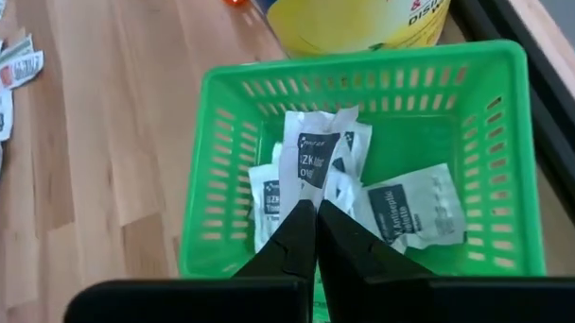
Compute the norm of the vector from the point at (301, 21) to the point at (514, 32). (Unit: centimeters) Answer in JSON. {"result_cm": 12.0}
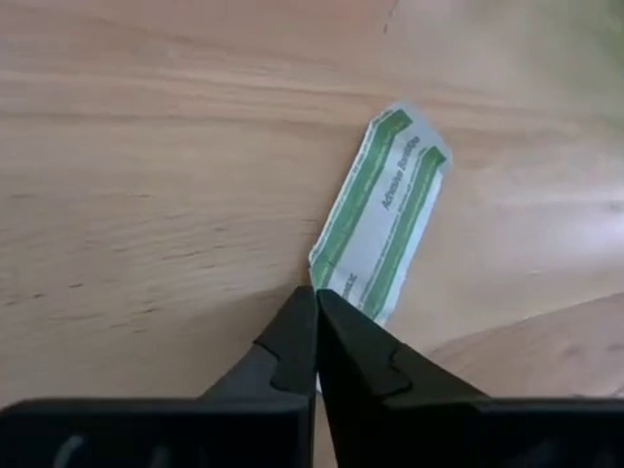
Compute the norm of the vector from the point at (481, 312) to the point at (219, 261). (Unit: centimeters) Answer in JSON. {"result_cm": 9.7}
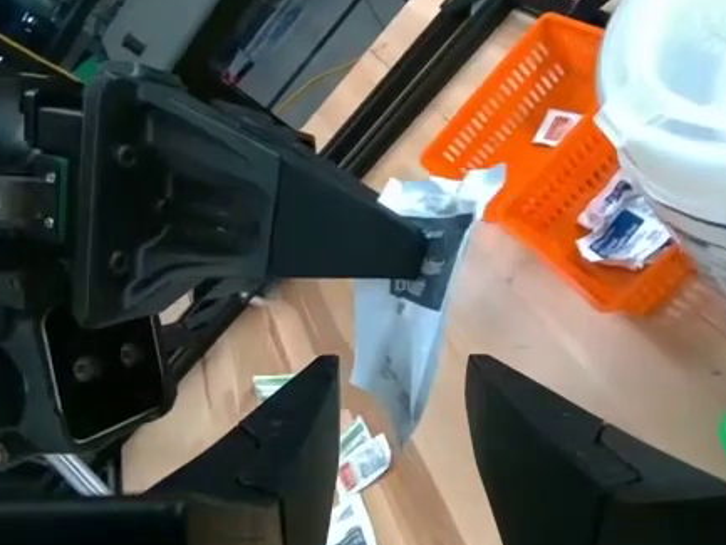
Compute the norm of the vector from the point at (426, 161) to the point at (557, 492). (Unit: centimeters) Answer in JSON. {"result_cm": 40.7}
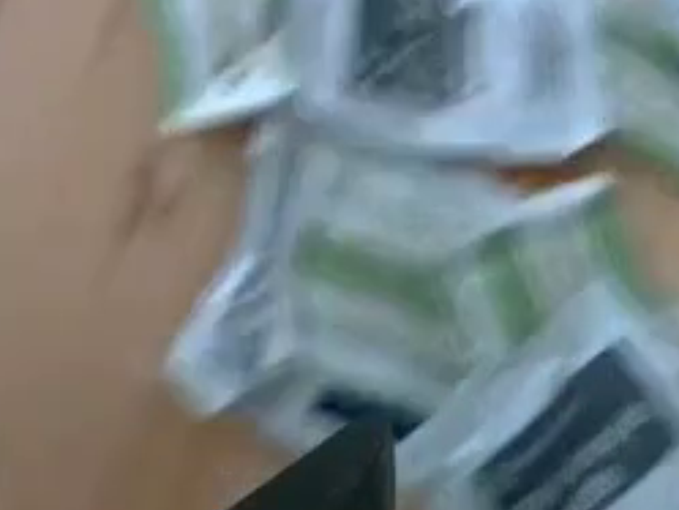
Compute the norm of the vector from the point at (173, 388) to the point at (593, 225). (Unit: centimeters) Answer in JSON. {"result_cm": 7.0}
